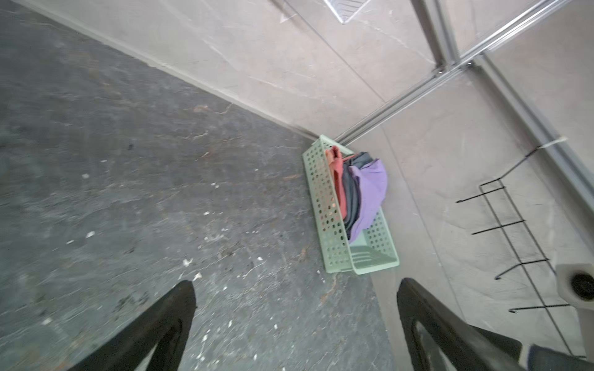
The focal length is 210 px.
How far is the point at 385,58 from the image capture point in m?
0.528

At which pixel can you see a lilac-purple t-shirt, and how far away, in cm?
(370, 189), 54.1 cm

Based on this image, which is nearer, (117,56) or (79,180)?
(79,180)

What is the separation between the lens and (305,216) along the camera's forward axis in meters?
0.519

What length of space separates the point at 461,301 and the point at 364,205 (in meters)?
0.330

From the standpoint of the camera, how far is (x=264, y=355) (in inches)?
12.51

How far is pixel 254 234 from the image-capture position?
0.394 m

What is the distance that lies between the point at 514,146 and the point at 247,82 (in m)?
0.647

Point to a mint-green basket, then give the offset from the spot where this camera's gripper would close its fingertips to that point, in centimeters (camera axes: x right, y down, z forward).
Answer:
[321,192], offset (6.3, -1.2, 44.4)

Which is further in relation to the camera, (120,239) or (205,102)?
(205,102)

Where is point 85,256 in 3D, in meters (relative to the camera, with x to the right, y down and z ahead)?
(-0.234, 0.083, 0.230)

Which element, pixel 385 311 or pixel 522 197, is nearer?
pixel 522 197

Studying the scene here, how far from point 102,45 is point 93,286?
13.49 inches

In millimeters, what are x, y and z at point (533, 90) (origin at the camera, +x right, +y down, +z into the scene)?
(543, -184, 476)

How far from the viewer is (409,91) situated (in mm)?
645

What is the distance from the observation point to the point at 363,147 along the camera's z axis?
763 mm

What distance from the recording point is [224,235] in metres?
0.352

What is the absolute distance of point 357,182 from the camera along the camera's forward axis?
511 millimetres
